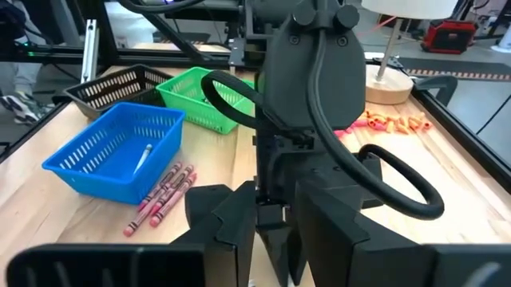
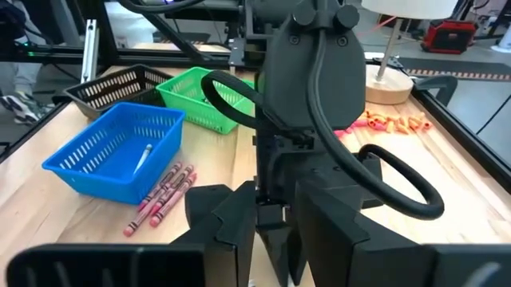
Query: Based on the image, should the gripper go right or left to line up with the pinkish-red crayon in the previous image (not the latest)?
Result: Left.
